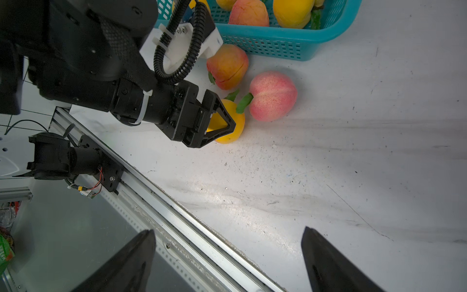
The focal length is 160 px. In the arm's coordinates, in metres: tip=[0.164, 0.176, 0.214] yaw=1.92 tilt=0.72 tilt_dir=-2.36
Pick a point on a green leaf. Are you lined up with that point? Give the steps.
Green leaf: pixel (247, 98)
Where the gripper would land if it went straight down: (269, 199)
Error right in the image ~ -0.020 m
Error up in the image ~ 0.144 m
Image right, in the arm's axes = (cos(yaw), sin(yaw)) = (cos(1.92), sin(1.92)) = (-0.342, 0.940)
Image up, in the arm's axes = (-sin(yaw), cos(yaw)) = (-0.940, -0.342)
Move = error right * image right + error up * image up = -0.020 * (-0.342, 0.940) + 0.144 * (-0.940, -0.342) = (-0.129, -0.068) m
Goal = tip + move = (0.164, 0.176) + (-0.129, -0.068) = (0.035, 0.108) m
Distance to move = sqrt((-0.129)**2 + (-0.068)**2) = 0.146 m
Lined up (within 0.02 m)? 0.146 >= 0.02, so no
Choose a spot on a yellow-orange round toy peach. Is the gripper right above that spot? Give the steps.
Yellow-orange round toy peach: pixel (227, 65)
Where the gripper would land if it went straight down: (269, 199)
Error right in the image ~ -0.051 m
Error up in the image ~ 0.204 m
Image right, in the arm's axes = (cos(yaw), sin(yaw)) = (cos(1.92), sin(1.92)) = (-0.342, 0.940)
Image up, in the arm's axes = (-sin(yaw), cos(yaw)) = (-0.940, -0.342)
Move = error right * image right + error up * image up = -0.051 * (-0.342, 0.940) + 0.204 * (-0.940, -0.342) = (-0.174, -0.118) m
Goal = tip + move = (0.164, 0.176) + (-0.174, -0.118) = (-0.010, 0.058) m
Distance to move = sqrt((-0.174)**2 + (-0.118)**2) = 0.210 m
Lined up (within 0.02 m)? 0.210 >= 0.02, so no
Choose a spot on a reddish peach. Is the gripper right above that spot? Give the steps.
Reddish peach: pixel (273, 89)
Where the gripper would land if it went straight down: (269, 199)
Error right in the image ~ 0.020 m
Error up in the image ~ 0.149 m
Image right, in the arm's axes = (cos(yaw), sin(yaw)) = (cos(1.92), sin(1.92)) = (-0.342, 0.940)
Image up, in the arm's axes = (-sin(yaw), cos(yaw)) = (-0.940, -0.342)
Move = error right * image right + error up * image up = 0.020 * (-0.342, 0.940) + 0.149 * (-0.940, -0.342) = (-0.147, -0.032) m
Goal = tip + move = (0.164, 0.176) + (-0.147, -0.032) = (0.017, 0.144) m
Distance to move = sqrt((-0.147)**2 + (-0.032)**2) = 0.150 m
Lined up (within 0.02 m)? 0.150 >= 0.02, so no
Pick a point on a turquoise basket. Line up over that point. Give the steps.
Turquoise basket: pixel (276, 35)
Where the gripper would land if it went straight down: (269, 199)
Error right in the image ~ 0.029 m
Error up in the image ~ 0.192 m
Image right, in the arm's axes = (cos(yaw), sin(yaw)) = (cos(1.92), sin(1.92)) = (-0.342, 0.940)
Image up, in the arm's axes = (-sin(yaw), cos(yaw)) = (-0.940, -0.342)
Move = error right * image right + error up * image up = 0.029 * (-0.342, 0.940) + 0.192 * (-0.940, -0.342) = (-0.190, -0.038) m
Goal = tip + move = (0.164, 0.176) + (-0.190, -0.038) = (-0.026, 0.138) m
Distance to move = sqrt((-0.190)**2 + (-0.038)**2) = 0.194 m
Lined up to begin with (within 0.02 m)? 0.194 >= 0.02, so no
